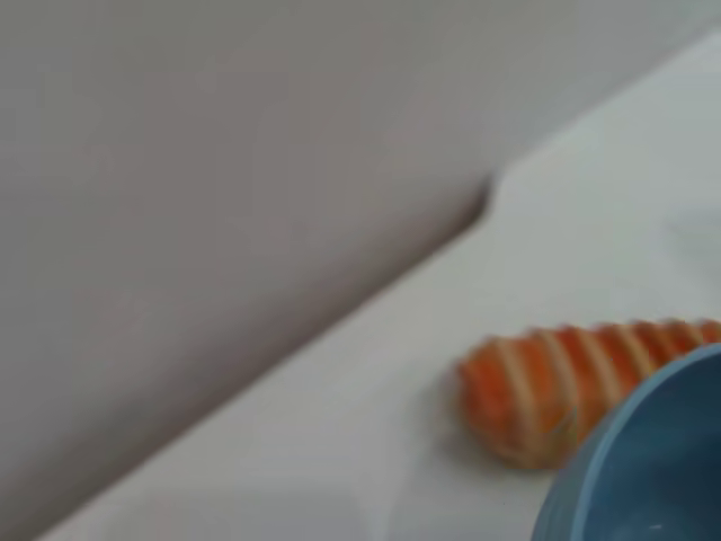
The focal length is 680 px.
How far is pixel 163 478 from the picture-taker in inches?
12.23

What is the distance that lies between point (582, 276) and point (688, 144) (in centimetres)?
16.0

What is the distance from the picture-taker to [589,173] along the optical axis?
0.454m

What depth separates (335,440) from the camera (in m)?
0.324

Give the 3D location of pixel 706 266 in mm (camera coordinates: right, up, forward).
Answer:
(203, 4, 399)

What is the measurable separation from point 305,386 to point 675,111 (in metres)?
0.351

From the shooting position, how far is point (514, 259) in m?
0.399

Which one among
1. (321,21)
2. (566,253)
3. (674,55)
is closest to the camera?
(321,21)

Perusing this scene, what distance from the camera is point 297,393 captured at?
33.9 cm

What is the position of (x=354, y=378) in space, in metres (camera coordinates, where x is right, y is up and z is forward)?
(0.001, -0.053, 0.344)

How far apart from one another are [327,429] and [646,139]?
313mm

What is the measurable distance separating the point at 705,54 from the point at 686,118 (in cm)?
10.4

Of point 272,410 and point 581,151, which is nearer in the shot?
point 272,410

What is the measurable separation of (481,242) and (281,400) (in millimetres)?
157

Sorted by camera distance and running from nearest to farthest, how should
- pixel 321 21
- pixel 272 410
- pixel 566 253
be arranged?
1. pixel 321 21
2. pixel 272 410
3. pixel 566 253

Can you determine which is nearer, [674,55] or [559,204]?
[559,204]

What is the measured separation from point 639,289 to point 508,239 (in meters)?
0.077

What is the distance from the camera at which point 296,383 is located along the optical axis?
13.50 inches

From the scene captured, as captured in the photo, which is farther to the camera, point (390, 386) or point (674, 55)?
point (674, 55)

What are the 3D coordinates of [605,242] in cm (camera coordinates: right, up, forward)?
(15.0, 1.8, 41.1)

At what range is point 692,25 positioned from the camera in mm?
548

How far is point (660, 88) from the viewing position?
523 mm

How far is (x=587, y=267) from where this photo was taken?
39.7 centimetres
